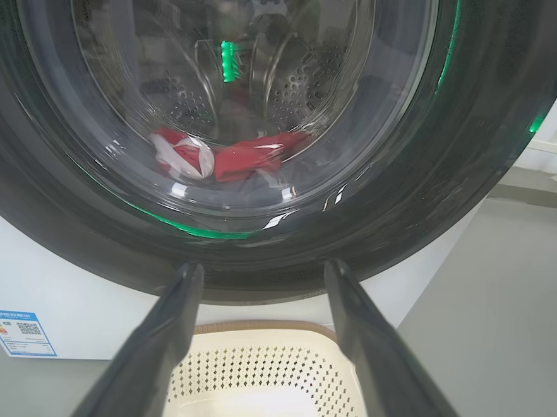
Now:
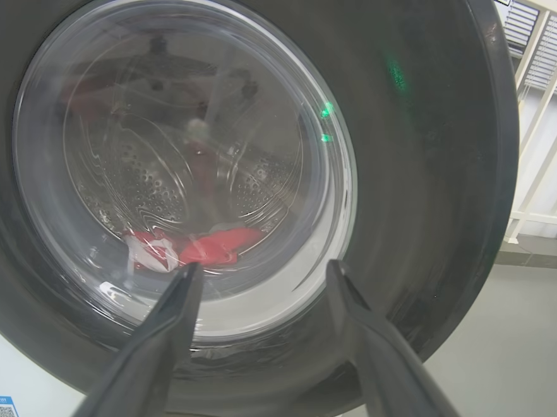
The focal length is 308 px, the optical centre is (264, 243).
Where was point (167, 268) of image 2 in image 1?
[201, 173]
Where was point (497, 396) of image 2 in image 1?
[540, 340]
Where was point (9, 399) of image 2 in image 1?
[33, 316]
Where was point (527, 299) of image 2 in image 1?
out of view
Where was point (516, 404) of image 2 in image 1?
out of view
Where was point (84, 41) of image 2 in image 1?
out of view
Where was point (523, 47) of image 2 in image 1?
out of view
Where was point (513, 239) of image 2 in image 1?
out of view
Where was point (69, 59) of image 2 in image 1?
out of view
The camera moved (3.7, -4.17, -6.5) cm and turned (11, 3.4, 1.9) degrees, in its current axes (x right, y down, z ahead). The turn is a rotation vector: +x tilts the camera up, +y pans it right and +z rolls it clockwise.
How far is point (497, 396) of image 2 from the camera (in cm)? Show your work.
Match in image 1: (540, 340)
Lens distortion: too large to triangulate
Estimated depth ≈ 75.9 cm
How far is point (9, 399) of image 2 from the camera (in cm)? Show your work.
Match in image 1: (33, 316)
Lens distortion: too large to triangulate
Estimated depth ≈ 42.8 cm
